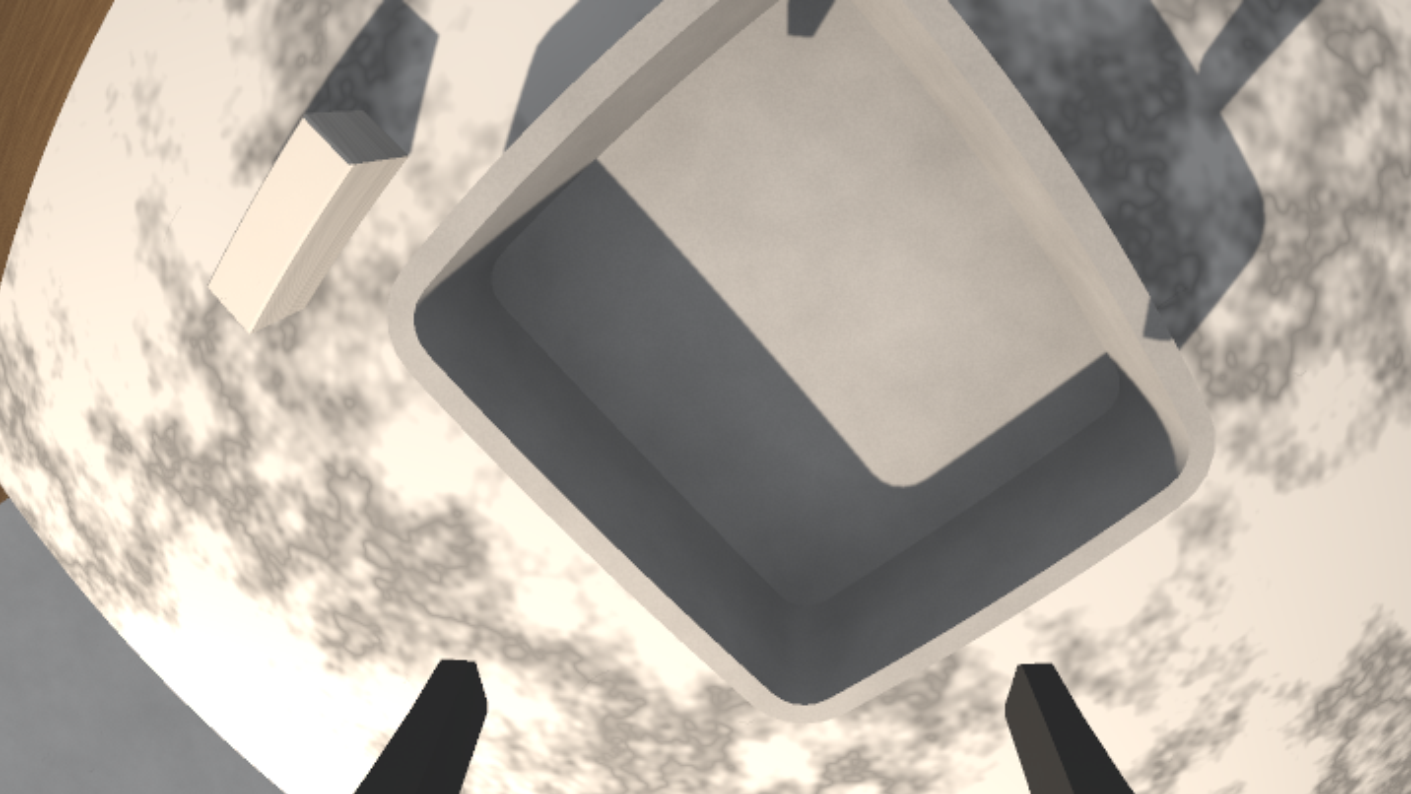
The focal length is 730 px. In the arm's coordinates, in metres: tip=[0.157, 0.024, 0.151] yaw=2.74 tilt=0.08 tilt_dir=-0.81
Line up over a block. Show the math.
Block: at (304, 215)
Going straight down, the gripper lands at: (773, 450)
Offset right in the picture ~ -0.120 m
Offset up in the picture ~ 0.074 m
Picture right, in the arm's axes = (cos(yaw), sin(yaw)) = (cos(2.74), sin(2.74)) = (-0.920, 0.391)
Picture up, in the arm's axes = (-sin(yaw), cos(yaw)) = (-0.391, -0.920)
Move = offset right * picture right + offset up * picture up = -0.120 * (-0.920, 0.391) + 0.074 * (-0.391, -0.920) = (0.081, -0.115) m
New position = tip + move = (0.157, 0.024) + (0.081, -0.115) = (0.238, -0.091) m
Distance to move = sqrt(0.081**2 + (-0.115)**2) = 0.141 m
Already lined up (within 0.02 m)? 0.141 >= 0.02, so no
